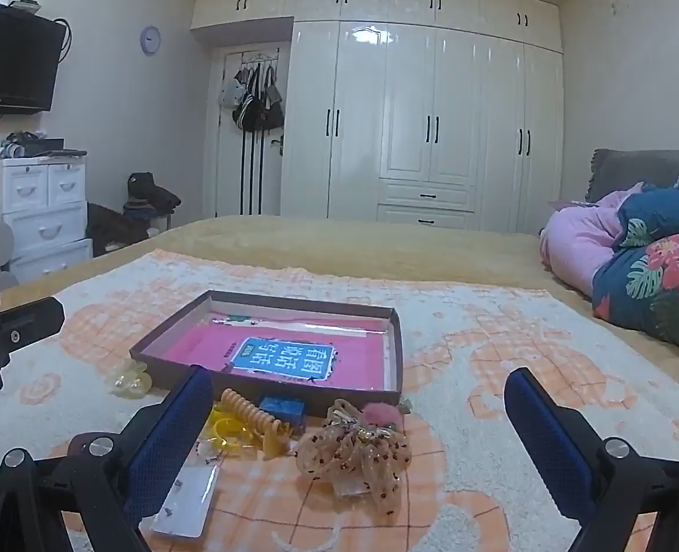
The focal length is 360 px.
### does the surface at [534, 130] sit further than 1.5 m away from the lens
Yes or no?
yes

### does the surface at [432, 96] sit further than 1 m away from the lens
Yes or no?
yes

### does the surface at [290, 157] sit further than 2 m away from the lens
Yes or no?
yes

### does the surface at [99, 94] sit further than 1.4 m away from the lens
Yes or no?
yes

### does the surface at [620, 160] sit further than 0.6 m away from the lens
Yes or no?
yes

### does the surface at [254, 91] sit further than 4 m away from the lens
Yes or no?
no

### How far back from the lens is the surface at [350, 58]? (in m) Answer in a sentence.
It's roughly 2.55 m from the lens.

### How far is the surface at [432, 96] from the surface at [254, 91]? (in m) Tell me briefly.
1.73 m or so.

